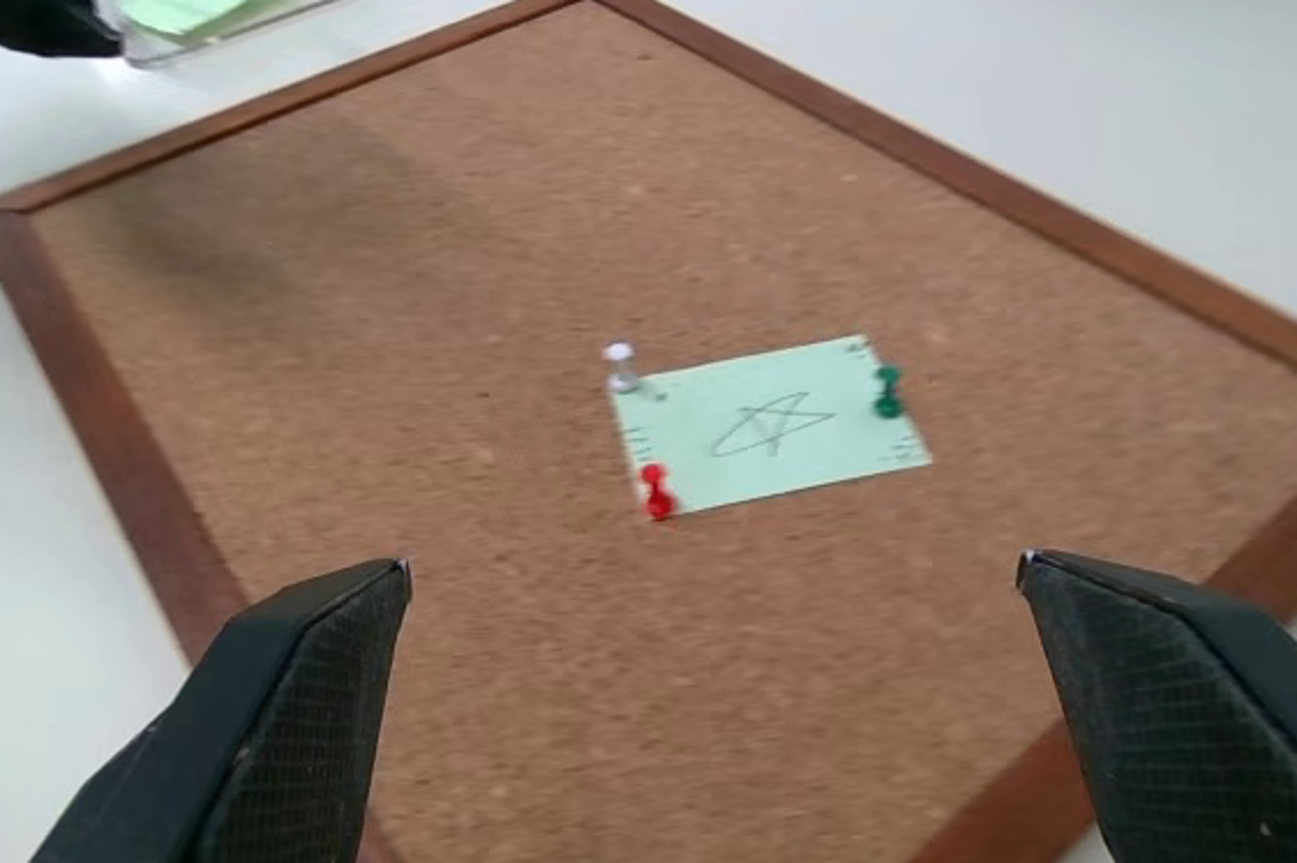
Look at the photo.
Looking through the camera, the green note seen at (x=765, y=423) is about 9.8 in away.
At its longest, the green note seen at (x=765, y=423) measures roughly 3.0 in.
